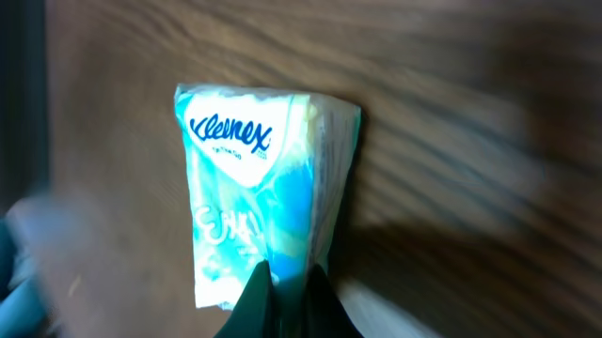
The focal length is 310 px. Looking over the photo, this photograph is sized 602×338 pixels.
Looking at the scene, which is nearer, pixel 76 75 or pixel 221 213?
pixel 221 213

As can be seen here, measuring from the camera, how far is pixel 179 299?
17.6cm

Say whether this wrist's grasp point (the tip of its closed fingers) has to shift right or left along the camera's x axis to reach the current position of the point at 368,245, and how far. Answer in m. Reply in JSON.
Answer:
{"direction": "right", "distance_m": 0.022}

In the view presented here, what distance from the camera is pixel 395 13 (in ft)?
0.264

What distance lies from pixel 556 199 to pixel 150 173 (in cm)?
17.9

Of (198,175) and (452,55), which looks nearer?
(452,55)

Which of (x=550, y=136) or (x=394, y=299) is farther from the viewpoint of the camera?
(x=394, y=299)

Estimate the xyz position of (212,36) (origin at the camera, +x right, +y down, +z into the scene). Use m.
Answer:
(-0.036, -0.055, 0.126)

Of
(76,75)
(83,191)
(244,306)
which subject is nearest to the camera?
(244,306)

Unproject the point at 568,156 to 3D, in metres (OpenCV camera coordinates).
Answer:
(0.057, -0.002, 0.063)

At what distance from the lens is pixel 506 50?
67 millimetres

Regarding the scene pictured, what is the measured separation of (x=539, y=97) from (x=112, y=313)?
0.312 metres

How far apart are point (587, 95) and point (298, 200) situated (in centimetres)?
6.3

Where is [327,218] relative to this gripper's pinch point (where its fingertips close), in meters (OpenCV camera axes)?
(0.009, -0.020, -0.008)

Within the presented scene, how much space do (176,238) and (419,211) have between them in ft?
0.438

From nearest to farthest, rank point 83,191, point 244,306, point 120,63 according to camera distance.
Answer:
point 244,306
point 120,63
point 83,191

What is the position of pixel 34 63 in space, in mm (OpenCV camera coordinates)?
(-229, -91, 262)

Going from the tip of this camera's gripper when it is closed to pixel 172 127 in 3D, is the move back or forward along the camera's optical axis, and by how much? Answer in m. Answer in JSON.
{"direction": "forward", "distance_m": 0.059}

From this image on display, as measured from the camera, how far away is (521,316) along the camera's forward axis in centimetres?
7.2

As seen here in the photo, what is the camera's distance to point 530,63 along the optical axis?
65mm

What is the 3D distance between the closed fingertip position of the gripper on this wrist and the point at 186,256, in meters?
0.092

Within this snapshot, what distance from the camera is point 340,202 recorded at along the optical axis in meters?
0.098

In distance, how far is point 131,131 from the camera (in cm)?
18.3

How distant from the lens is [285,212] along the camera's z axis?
0.241ft

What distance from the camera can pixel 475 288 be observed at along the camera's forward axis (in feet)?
0.256

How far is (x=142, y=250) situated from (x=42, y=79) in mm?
199

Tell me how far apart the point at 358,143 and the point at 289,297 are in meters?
0.048
